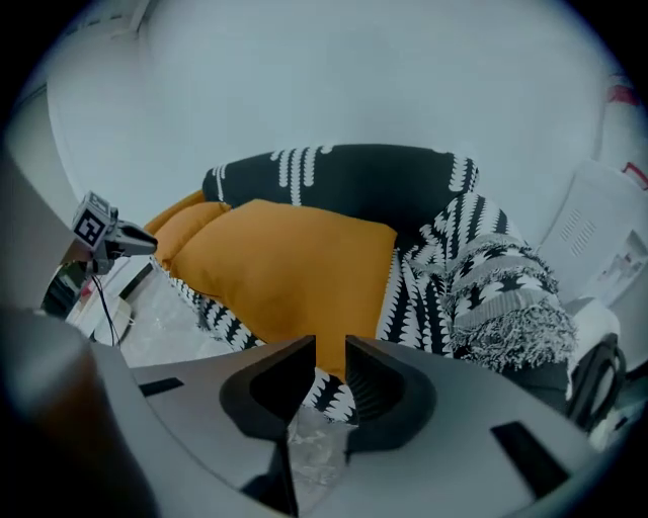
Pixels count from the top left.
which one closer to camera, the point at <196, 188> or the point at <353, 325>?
the point at <353, 325>
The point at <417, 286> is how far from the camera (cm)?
roughly 29.8 cm
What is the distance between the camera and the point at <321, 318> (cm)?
roughly 20.9 cm
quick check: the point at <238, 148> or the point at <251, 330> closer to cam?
the point at <251, 330>
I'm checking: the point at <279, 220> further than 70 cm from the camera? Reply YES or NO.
NO
